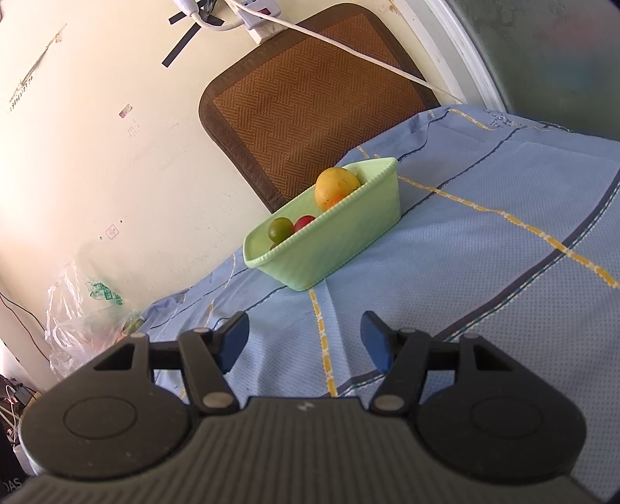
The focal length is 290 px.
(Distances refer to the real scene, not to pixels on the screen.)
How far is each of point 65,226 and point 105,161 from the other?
0.696 ft

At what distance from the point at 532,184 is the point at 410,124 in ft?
1.101

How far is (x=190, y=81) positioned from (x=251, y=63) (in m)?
0.122

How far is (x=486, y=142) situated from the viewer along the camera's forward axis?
0.899ft

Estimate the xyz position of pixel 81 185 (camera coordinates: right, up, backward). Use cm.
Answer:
(-48.9, 14.3, -48.6)

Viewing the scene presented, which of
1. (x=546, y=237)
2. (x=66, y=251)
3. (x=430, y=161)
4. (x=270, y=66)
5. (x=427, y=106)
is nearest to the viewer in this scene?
(x=546, y=237)

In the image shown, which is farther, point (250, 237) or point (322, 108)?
point (322, 108)

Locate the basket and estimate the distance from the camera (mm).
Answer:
(329, 248), 246 mm

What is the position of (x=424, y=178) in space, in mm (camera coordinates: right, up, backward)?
(137, 81, -302)

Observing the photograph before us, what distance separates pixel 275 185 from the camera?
19.68 inches

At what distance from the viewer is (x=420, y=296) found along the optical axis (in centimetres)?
16.6

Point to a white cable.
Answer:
[346,48]

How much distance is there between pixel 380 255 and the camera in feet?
0.759

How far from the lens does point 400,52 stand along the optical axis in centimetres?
41.8

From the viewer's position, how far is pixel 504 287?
0.413 feet

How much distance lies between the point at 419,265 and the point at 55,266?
0.818 m

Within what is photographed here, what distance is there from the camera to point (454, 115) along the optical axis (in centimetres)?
35.5

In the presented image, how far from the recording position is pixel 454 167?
0.901ft

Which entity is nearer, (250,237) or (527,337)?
(527,337)
